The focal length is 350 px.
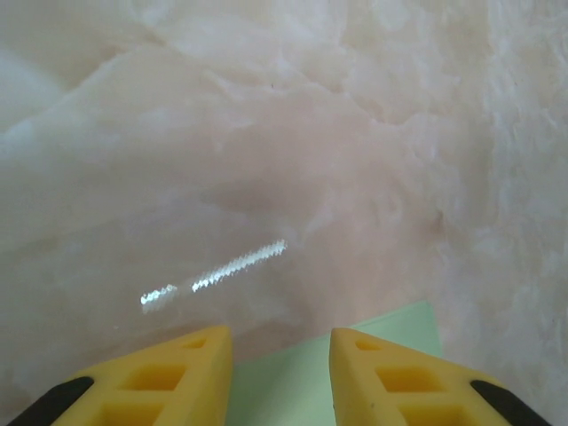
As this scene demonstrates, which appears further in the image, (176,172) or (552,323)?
(552,323)

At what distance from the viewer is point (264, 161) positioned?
113 mm

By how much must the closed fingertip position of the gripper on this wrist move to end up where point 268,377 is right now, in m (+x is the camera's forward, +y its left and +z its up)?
(0.008, 0.004, -0.013)

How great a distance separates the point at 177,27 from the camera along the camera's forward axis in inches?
4.16

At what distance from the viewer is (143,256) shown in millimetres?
91

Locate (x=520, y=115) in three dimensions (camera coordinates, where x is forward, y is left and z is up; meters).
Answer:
(0.205, -0.144, 0.060)

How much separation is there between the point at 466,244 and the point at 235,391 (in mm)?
121

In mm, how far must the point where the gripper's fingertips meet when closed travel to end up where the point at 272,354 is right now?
12

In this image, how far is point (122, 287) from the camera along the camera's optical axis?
0.285 ft

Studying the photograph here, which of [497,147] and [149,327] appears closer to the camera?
[149,327]

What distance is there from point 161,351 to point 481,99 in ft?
0.647

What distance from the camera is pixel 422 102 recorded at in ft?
0.523

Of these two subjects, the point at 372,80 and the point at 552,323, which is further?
the point at 552,323

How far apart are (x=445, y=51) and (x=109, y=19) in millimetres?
157

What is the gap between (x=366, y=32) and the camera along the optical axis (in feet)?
0.486

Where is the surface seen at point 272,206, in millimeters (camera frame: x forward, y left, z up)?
(112, 2, 3)

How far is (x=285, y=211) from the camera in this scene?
114 mm

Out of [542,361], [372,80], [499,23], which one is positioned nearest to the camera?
[372,80]

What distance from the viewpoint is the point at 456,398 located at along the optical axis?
5.9cm

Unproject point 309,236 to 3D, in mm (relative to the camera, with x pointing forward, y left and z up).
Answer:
(117, -10, -7)

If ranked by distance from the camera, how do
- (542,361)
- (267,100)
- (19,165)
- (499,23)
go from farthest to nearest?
(499,23)
(542,361)
(267,100)
(19,165)

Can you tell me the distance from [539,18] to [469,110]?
0.134m

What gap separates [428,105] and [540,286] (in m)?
0.116

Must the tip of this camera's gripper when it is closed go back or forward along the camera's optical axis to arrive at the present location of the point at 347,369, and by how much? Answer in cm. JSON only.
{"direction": "back", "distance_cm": 2.1}

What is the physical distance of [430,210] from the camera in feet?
0.492

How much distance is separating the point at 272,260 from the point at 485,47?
7.28 inches

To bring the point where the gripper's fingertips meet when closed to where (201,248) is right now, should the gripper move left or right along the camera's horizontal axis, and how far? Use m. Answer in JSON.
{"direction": "left", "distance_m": 0.023}
